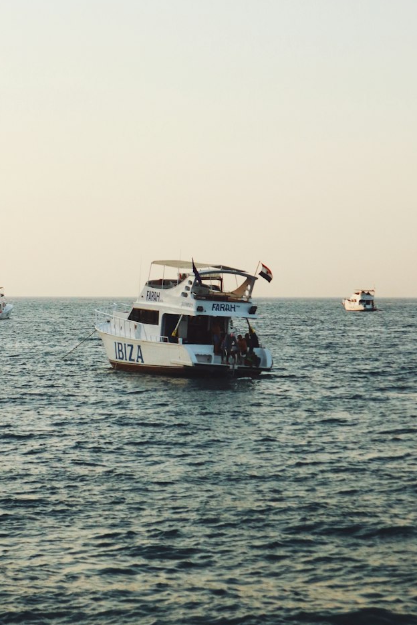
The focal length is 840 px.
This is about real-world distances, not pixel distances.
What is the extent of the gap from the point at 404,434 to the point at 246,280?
16.5 meters

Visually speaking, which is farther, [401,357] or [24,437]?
[401,357]

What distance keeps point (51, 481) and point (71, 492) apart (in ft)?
5.41

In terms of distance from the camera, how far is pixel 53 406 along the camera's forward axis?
134 feet

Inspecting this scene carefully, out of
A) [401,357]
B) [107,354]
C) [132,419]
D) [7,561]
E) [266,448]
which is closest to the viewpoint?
[7,561]

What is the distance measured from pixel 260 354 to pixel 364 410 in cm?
889

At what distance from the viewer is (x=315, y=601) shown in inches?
615

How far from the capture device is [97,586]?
16159 mm

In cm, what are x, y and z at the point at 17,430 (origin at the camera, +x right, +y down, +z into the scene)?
(-775, 478, 3402)

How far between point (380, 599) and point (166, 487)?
31.4ft

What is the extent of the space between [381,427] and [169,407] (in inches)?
386

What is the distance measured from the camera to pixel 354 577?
1686 centimetres

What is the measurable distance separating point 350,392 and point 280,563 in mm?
30136

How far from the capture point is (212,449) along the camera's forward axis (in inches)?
1181

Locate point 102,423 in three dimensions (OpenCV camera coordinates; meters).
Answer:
(-4.48, 4.67, 35.64)

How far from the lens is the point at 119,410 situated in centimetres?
3913

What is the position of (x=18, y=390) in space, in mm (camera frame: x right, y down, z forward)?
(-10774, 4427, 47521)

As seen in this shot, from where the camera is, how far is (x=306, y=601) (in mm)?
15621

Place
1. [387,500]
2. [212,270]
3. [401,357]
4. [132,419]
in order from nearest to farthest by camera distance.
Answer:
1. [387,500]
2. [132,419]
3. [212,270]
4. [401,357]

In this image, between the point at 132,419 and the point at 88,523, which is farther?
the point at 132,419

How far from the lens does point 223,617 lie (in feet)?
48.6

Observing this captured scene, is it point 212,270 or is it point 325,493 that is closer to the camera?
point 325,493

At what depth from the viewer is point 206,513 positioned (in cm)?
2143
